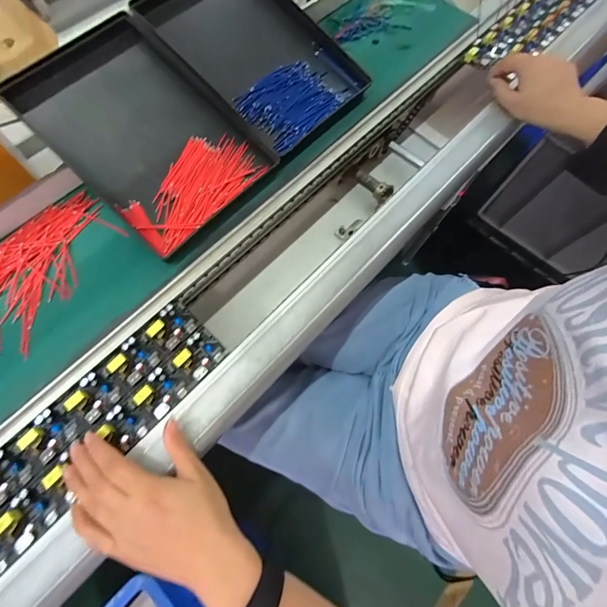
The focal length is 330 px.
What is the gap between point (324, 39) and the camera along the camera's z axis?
460 mm

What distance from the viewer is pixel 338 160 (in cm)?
46.0

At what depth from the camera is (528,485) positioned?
0.22m

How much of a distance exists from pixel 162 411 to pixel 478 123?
0.57 metres

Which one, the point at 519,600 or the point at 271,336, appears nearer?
the point at 519,600

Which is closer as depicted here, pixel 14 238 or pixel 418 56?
pixel 14 238

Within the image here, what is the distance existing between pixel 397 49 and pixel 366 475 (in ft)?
2.11

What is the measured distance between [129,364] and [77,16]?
2.849 feet

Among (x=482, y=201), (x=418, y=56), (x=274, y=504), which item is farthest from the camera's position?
(x=274, y=504)

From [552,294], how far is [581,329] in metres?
0.05

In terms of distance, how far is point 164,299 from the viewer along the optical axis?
367 mm

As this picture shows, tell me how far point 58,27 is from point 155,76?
561mm

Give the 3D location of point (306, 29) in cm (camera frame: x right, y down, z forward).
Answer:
(0.2, -40.2, 46.8)

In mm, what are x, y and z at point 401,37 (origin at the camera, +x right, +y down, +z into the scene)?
(157, -436, 537)

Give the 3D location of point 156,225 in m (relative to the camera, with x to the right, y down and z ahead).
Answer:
(-0.176, -0.093, 0.373)

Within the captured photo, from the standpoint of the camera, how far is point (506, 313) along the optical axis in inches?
13.91

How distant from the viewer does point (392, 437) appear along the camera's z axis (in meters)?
0.45

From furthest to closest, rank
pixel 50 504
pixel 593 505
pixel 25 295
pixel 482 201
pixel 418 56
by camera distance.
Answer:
pixel 482 201 > pixel 418 56 > pixel 25 295 > pixel 50 504 > pixel 593 505

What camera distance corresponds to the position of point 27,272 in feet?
1.17

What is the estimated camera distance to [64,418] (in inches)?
12.70

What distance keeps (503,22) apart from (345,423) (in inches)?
27.83

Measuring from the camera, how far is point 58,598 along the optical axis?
30.0 centimetres

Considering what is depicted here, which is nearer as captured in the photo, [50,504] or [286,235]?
[50,504]
